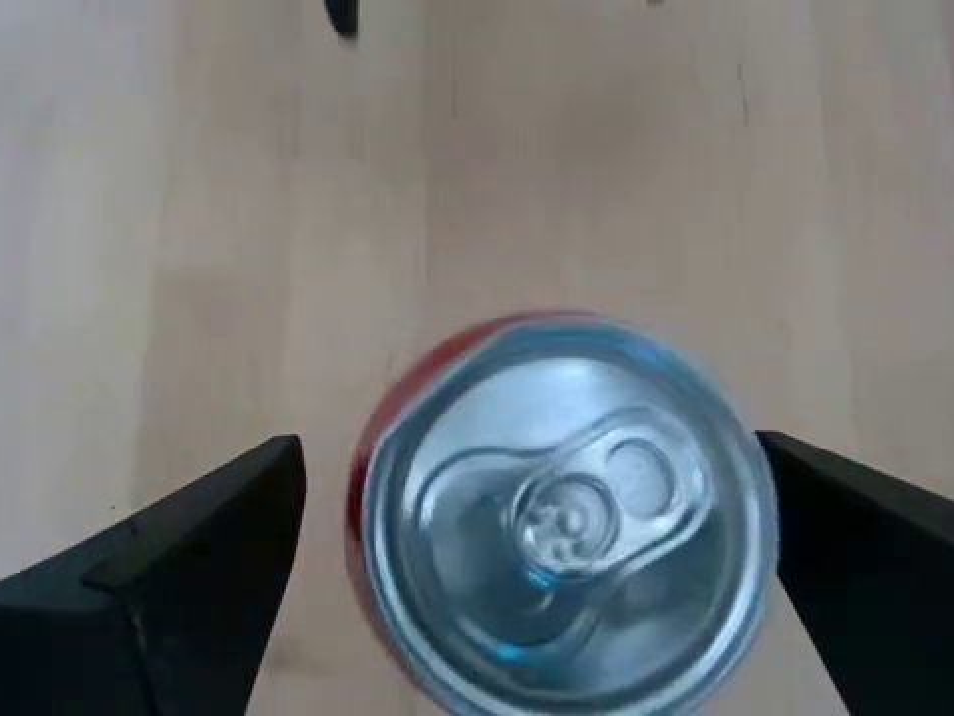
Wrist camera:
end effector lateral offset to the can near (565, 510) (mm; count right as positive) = 3
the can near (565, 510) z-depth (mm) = 84
